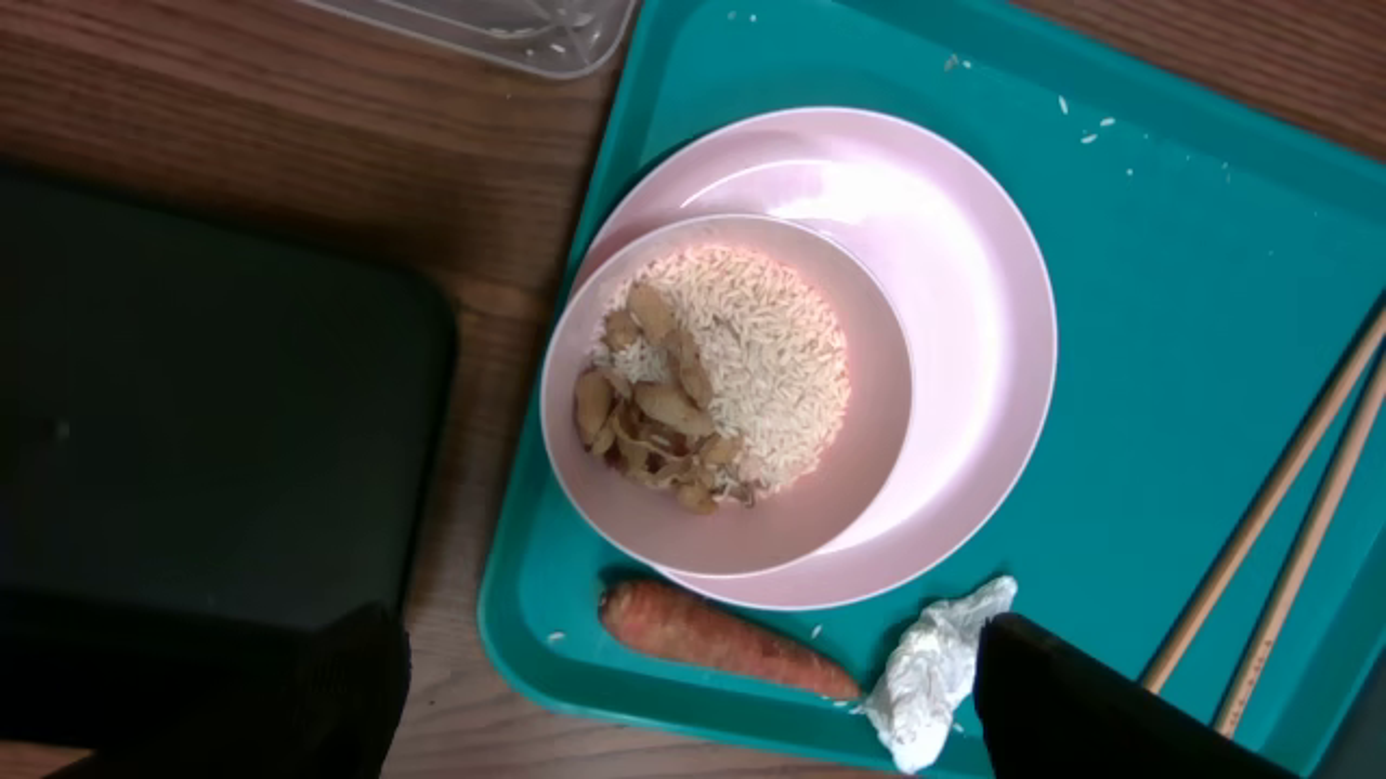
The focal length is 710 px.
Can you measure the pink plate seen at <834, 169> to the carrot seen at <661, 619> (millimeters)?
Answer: 178 millimeters.
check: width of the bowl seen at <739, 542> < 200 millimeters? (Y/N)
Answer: Y.
